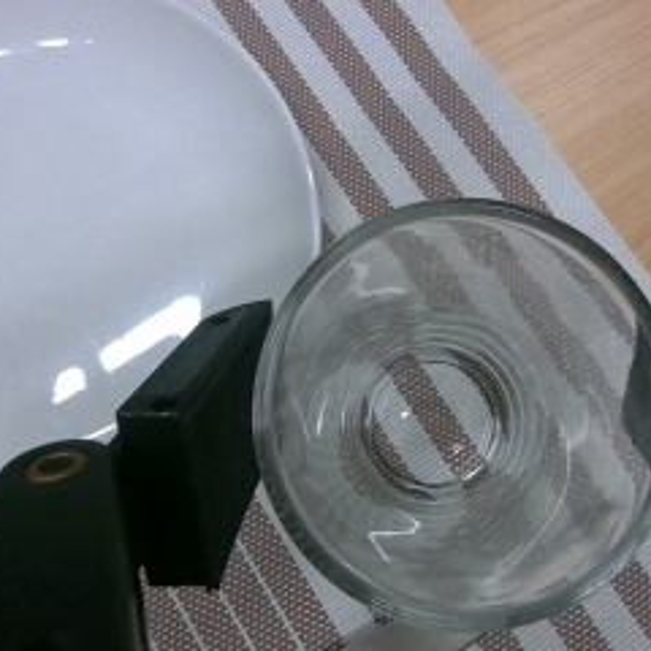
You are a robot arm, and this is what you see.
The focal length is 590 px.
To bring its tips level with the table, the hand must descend 8.5 centimetres.
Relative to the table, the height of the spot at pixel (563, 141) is 0.0 centimetres.
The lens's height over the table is 19.8 centimetres.
